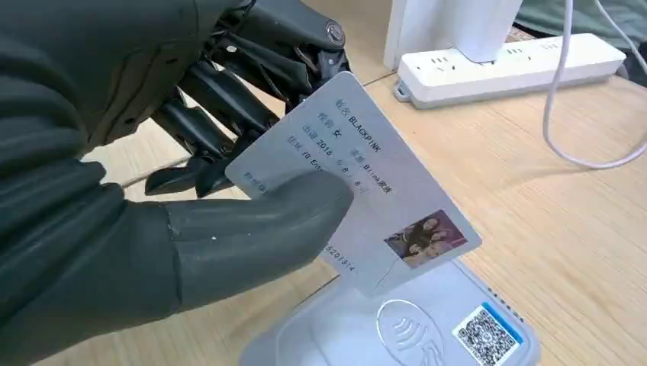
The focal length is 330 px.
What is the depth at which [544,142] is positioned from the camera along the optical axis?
1.041 feet

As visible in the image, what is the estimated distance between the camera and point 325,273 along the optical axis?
226 millimetres

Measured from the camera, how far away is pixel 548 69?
36.8 cm

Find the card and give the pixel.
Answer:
[359,184]
